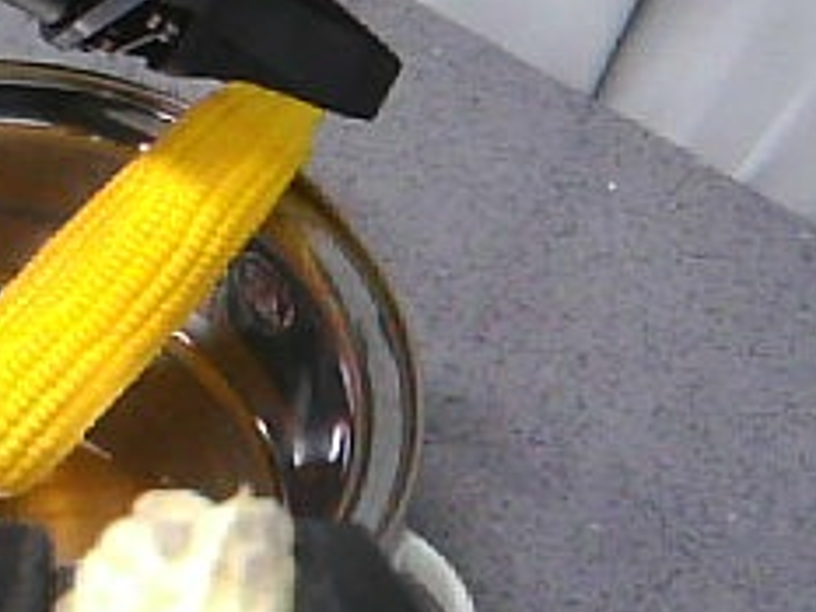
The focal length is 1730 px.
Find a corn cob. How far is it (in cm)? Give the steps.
Location: (68, 337)
Edges: (49, 239), (165, 341)
Size in the image = sqrt((165 - 49)^2 + (341 - 239)^2) = 154 px
Real size ≈ 4.8 cm
Distance from the camera = focal length * real size / size in the image = 1730 * 4.8 / 154 = 53.9 cm
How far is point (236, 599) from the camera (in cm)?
10.3
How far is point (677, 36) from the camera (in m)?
0.81
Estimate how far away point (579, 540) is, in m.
0.66
